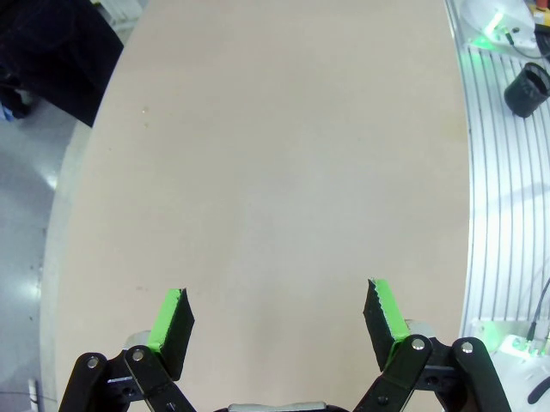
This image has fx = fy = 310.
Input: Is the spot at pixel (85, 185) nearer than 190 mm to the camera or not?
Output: nope
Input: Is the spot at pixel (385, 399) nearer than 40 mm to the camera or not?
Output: nope
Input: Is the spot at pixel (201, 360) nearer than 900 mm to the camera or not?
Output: yep
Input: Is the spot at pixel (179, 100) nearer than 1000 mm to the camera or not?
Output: yep
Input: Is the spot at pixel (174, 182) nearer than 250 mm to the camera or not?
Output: nope
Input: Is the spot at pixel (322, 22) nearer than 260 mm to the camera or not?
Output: nope
